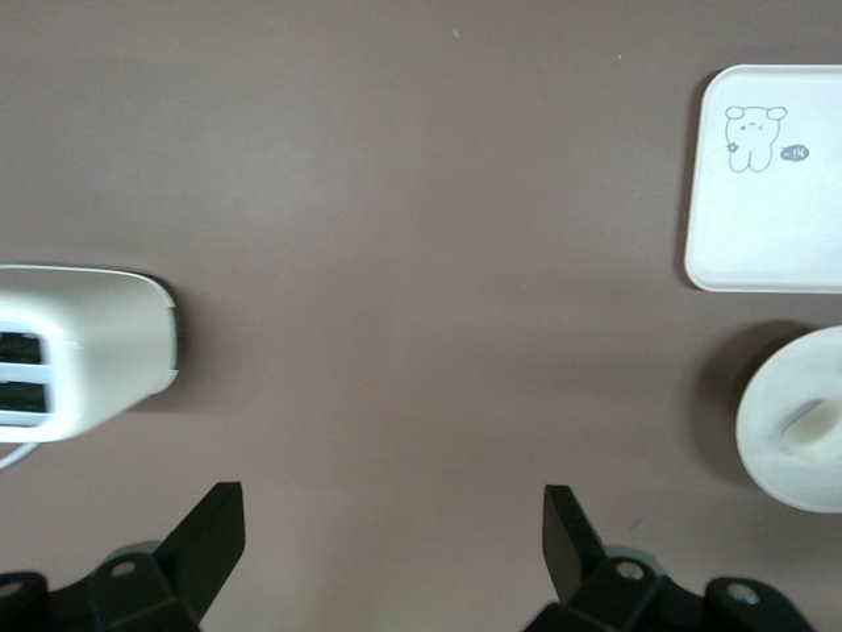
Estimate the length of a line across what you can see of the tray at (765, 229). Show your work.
Physical span ≈ 22.4 cm
Edges: (763, 66), (763, 291)
Span in pixels = 291 - 66 = 225 px
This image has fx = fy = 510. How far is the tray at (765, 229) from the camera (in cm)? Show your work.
Distance from the camera = focal length * physical span / span in pixels = 510 * 22.4 / 225 = 50.8 cm
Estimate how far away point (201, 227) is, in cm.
54.1
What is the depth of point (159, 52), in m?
0.508
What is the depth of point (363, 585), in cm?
62.5
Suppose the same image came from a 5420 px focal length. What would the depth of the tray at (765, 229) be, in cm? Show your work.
Distance from the camera = focal length * physical span / span in pixels = 5420 * 22.4 / 225 = 539.6 cm
